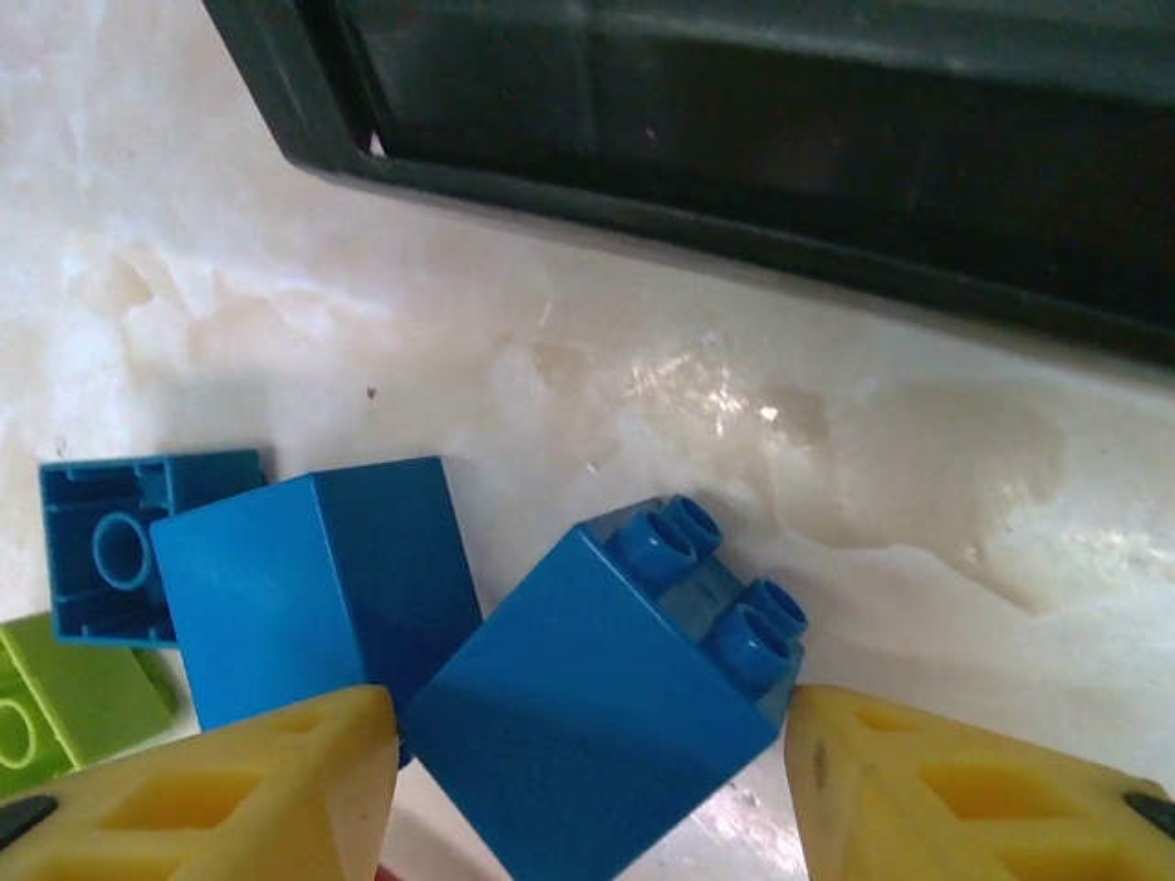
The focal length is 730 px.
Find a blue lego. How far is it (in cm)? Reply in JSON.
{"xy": [626, 680], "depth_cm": 8.1}
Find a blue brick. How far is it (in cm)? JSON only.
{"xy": [320, 582], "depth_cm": 9.5}
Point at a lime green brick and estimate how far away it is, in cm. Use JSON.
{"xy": [79, 705], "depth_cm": 13.1}
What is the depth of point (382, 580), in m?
0.101
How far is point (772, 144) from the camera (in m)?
0.066
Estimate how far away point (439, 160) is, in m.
0.083
